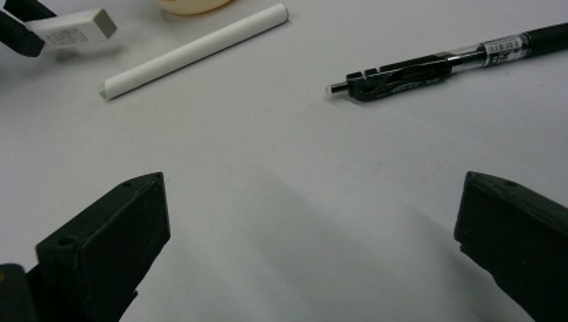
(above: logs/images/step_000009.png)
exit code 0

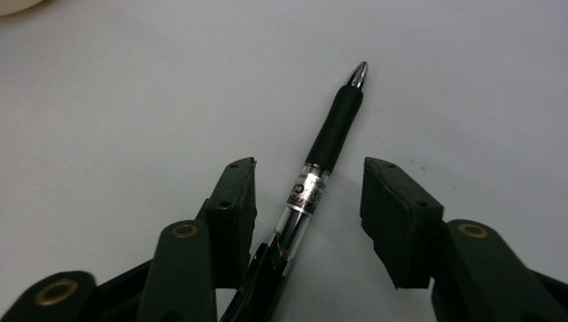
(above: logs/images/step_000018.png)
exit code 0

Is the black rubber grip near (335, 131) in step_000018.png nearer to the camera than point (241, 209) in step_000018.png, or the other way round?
Point (241, 209) in step_000018.png, by the look of it.
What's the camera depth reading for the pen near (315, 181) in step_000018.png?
0.117 meters, roughly.
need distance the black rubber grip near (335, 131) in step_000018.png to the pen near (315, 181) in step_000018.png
Around 0.024 meters, point to point.
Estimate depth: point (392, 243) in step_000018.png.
Its depth is about 0.077 meters.
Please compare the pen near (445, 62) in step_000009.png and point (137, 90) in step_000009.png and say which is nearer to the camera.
That would be the pen near (445, 62) in step_000009.png.
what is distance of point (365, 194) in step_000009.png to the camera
That's 0.126 meters.
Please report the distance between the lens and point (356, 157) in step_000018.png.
It's 0.126 meters away.
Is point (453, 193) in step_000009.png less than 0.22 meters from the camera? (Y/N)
Y.
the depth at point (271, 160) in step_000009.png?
Close to 0.148 meters.
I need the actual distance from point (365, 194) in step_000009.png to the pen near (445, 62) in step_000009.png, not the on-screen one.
About 0.079 meters, straight-line.
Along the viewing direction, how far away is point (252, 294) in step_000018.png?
It's roughly 0.090 meters from the lens.
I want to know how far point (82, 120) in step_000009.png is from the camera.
Roughly 0.207 meters.
